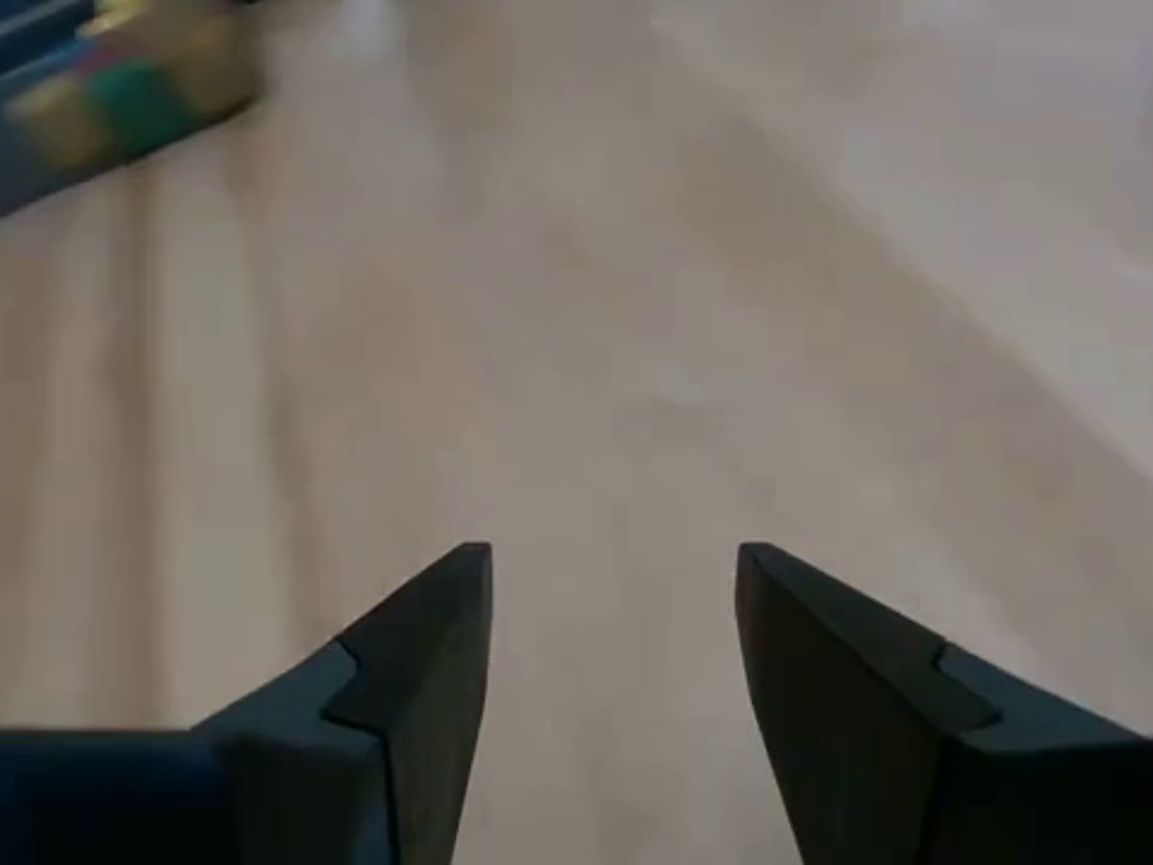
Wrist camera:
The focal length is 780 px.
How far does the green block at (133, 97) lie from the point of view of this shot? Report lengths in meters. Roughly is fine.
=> approximately 0.38 meters
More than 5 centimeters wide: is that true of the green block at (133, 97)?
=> no
